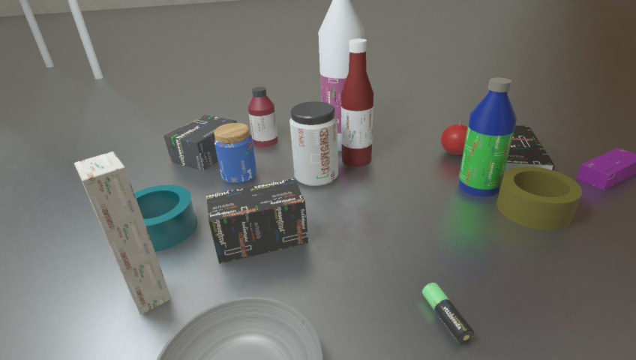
the surface at (279,322) or the jar at pixel (314,142) nearer camera:
The surface at (279,322).
the battery at pixel (448,313) distance from viewpoint:
41.4 cm.
nearer to lens (the box at pixel (124,229) / the surface at (104,112)):
The box at pixel (124,229).
the jar at pixel (314,142)–the box at pixel (124,229) distance:
32.8 cm.
camera depth of the surface at (481,133):
58.5 cm.
